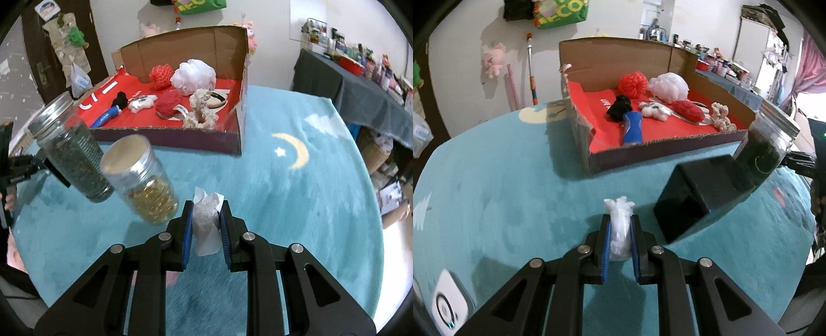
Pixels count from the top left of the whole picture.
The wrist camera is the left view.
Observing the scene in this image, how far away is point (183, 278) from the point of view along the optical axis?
10.6cm

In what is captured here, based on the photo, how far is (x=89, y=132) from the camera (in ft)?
0.44

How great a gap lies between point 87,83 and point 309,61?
1.67m

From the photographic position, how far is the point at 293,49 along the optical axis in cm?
78.6

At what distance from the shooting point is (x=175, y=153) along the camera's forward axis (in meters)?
0.20

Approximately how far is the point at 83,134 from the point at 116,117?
19.0cm

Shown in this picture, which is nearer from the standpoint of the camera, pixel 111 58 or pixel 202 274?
pixel 202 274

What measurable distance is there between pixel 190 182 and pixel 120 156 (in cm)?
8.9

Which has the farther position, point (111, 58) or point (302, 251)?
point (111, 58)

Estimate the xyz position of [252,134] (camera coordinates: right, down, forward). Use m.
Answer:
(0.066, -0.042, 0.213)

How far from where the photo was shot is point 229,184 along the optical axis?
0.16 meters

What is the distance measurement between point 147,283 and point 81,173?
0.455ft

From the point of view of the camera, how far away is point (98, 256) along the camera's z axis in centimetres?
11.8

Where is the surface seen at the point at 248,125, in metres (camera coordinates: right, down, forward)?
(0.065, -0.059, 0.227)

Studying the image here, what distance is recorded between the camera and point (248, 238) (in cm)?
7.5

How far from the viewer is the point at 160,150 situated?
0.21 meters

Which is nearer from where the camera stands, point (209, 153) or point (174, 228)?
point (174, 228)

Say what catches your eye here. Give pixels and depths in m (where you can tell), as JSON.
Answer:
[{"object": "cardboard box", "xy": [180, 44], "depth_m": 0.300}, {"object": "white pouf", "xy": [195, 73], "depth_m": 0.264}, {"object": "dark-filled glass jar", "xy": [72, 150]}, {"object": "beige knotted toy", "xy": [202, 110], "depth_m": 0.207}, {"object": "red ball", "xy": [168, 105], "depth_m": 0.235}, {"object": "white mesh pouch", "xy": [207, 222]}]
